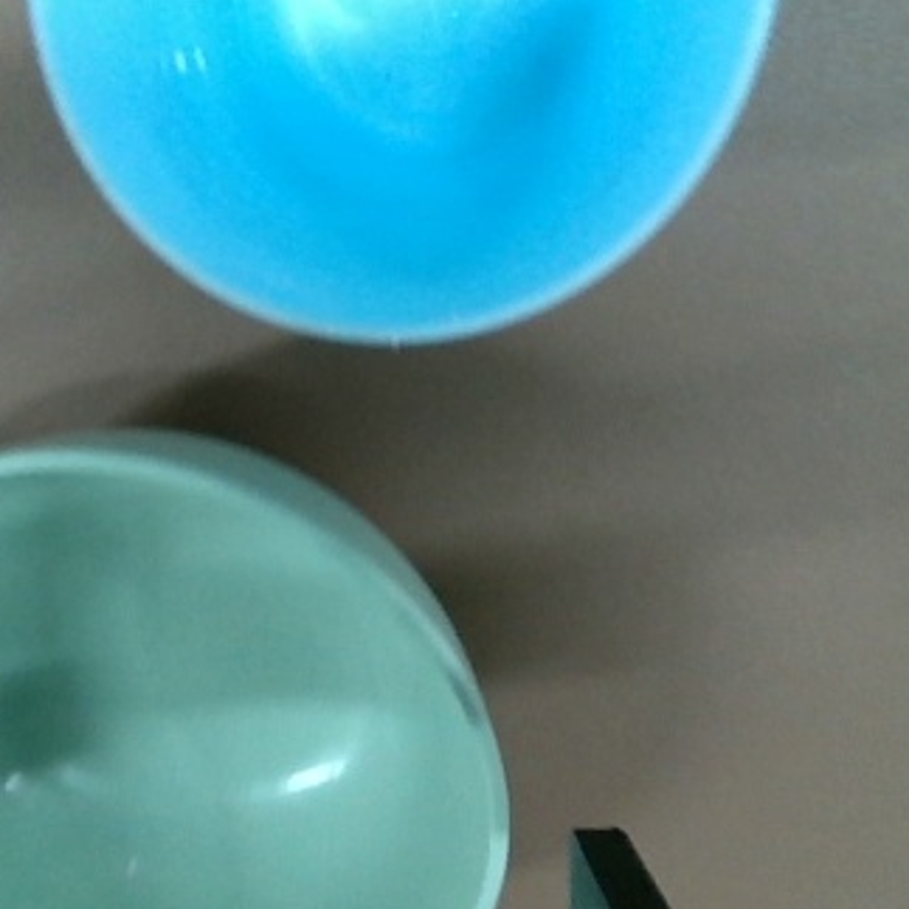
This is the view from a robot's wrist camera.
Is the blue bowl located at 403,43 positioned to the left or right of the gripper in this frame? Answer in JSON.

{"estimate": "right"}

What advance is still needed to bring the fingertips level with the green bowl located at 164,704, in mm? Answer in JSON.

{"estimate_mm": 72}

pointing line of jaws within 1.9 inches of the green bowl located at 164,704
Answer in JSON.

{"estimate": true}

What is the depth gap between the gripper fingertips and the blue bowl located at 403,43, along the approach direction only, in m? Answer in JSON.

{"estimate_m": 0.034}

